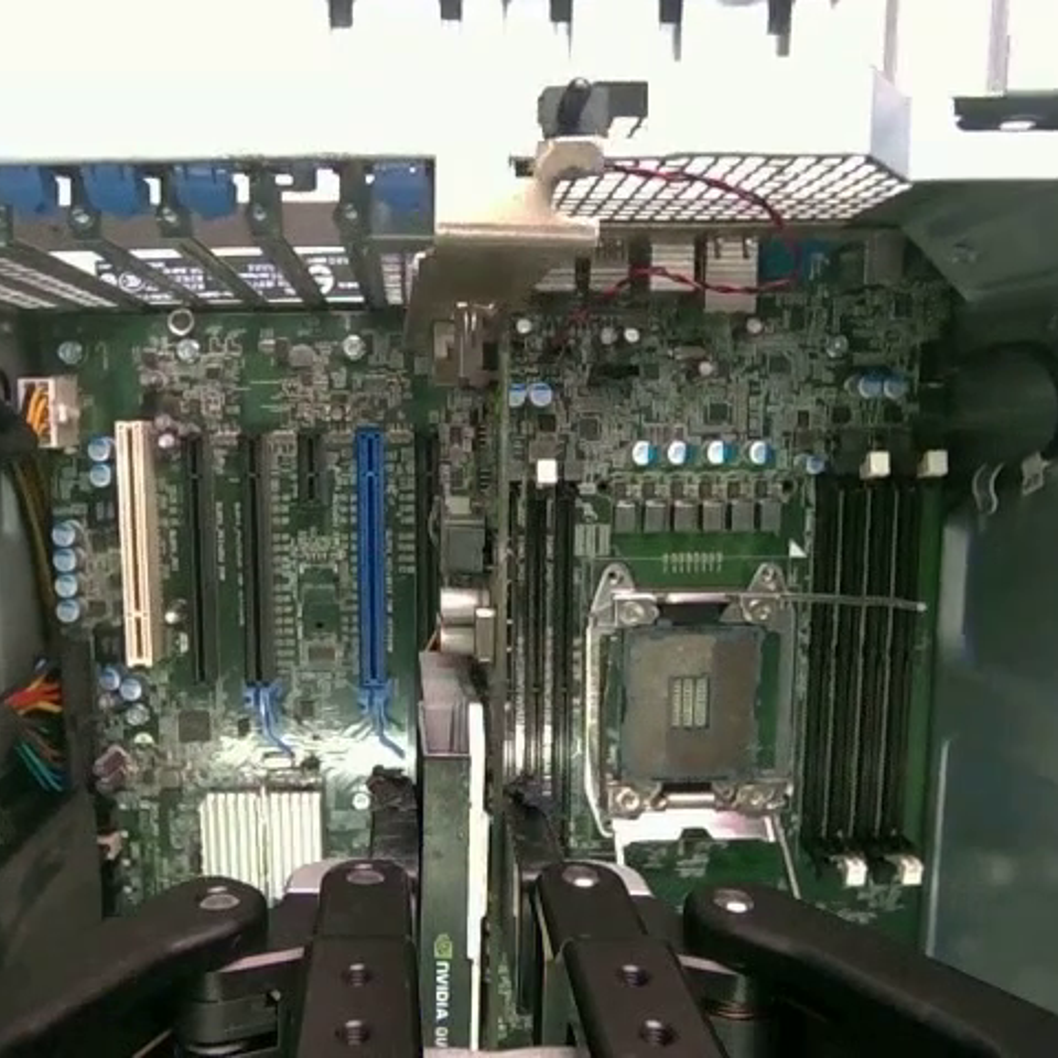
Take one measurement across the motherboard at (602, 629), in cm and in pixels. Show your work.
Real size ≈ 30.5 cm
Edge pixels: (98, 682), (931, 595)
Size in pixels = √((931 - 98)² + (682 - 595)²) = 838 px
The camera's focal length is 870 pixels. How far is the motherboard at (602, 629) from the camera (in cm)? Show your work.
Distance = focal length · real size / size in pixels = 870 · 30.5 / 838 = 31.7 cm
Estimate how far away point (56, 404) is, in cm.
28.8
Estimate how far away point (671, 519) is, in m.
0.31
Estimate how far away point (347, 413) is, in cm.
30.8
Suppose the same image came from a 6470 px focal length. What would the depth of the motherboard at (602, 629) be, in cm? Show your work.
Distance = focal length · real size / size in pixels = 6470 · 30.5 / 838 = 235.5 cm
